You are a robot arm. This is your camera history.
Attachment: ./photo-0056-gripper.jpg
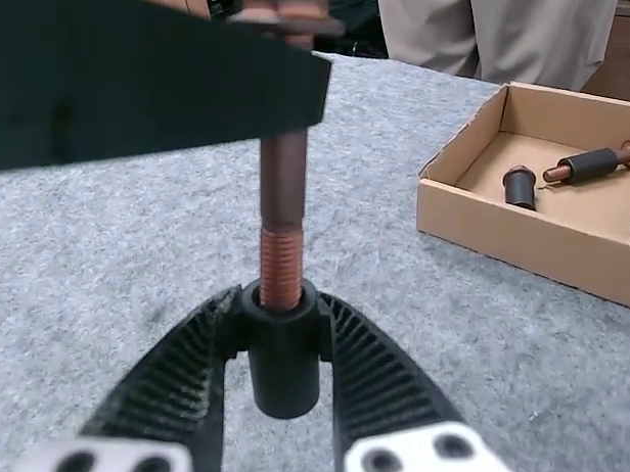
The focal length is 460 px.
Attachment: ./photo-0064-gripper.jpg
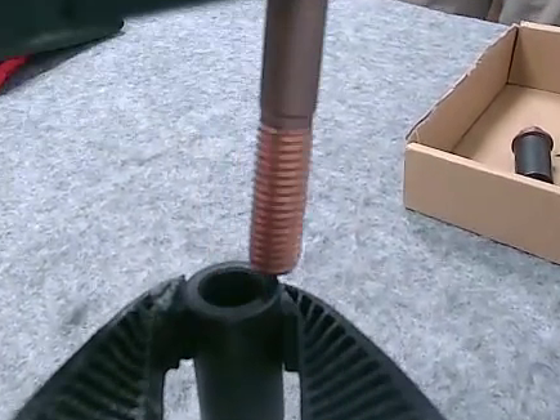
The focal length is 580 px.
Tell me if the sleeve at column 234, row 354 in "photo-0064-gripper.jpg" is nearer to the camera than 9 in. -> yes
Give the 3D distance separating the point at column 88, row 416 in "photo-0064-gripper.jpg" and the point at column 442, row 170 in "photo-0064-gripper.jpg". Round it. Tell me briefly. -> It comes to 9 in.
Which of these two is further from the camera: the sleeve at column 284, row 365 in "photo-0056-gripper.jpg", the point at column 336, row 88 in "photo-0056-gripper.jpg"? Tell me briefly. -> The point at column 336, row 88 in "photo-0056-gripper.jpg", I'd say.
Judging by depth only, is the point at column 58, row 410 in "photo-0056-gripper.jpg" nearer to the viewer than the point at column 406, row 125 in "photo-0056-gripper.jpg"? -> yes
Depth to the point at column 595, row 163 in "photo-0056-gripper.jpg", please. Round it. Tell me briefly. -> Around 12 in.
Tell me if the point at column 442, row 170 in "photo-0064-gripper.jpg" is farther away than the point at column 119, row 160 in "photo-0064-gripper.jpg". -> no
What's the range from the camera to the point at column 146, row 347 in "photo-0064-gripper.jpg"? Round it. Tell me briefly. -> It's about 4 in away.
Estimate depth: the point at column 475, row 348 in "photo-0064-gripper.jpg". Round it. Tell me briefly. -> Around 9 in.
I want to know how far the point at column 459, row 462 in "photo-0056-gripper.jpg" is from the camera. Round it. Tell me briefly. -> I'd say 3 in.
